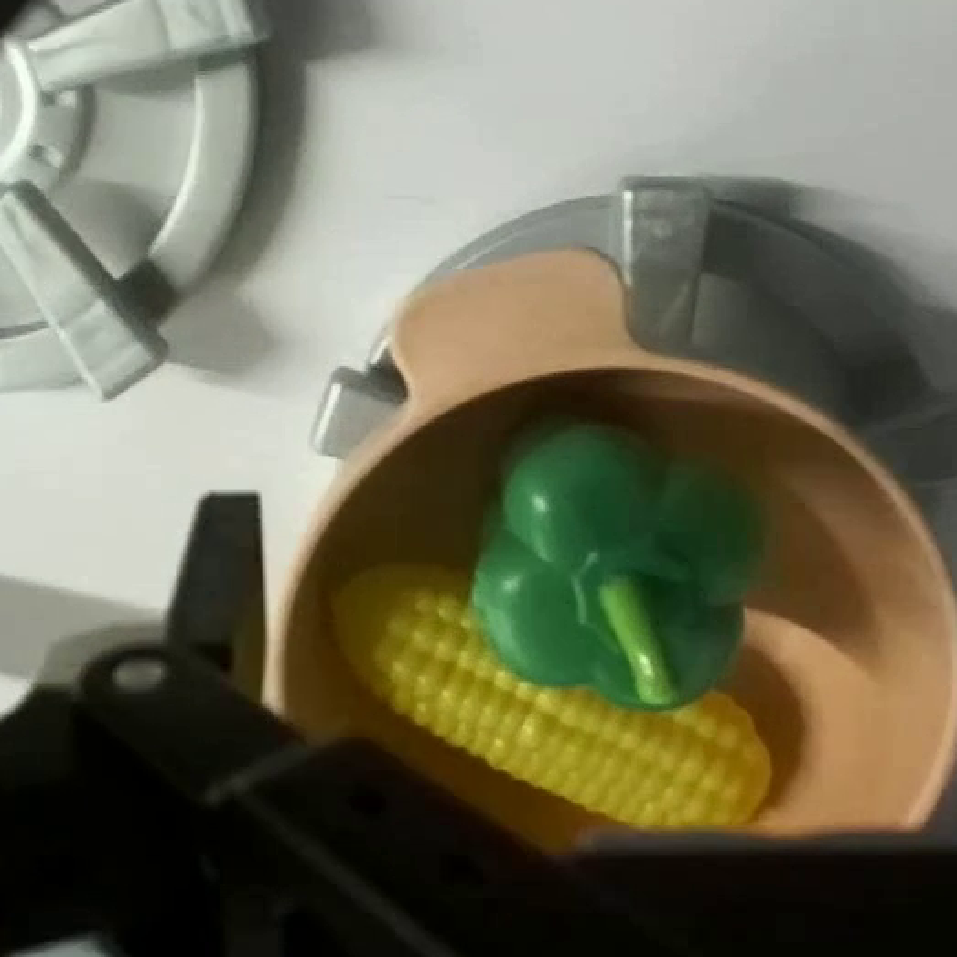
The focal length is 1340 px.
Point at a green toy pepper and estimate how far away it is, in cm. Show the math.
Pixel: (619, 562)
Endpoints: (487, 532), (742, 599)
Size in pixels = sqrt((742 - 487)**2 + (599 - 532)**2) = 264 px
Actual size ~ 4.3 cm
Depth = focal length * actual size / size in pixels = 1340 * 4.3 / 264 = 21.8 cm
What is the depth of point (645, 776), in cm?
25.2
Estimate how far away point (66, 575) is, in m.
0.320
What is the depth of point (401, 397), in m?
0.279
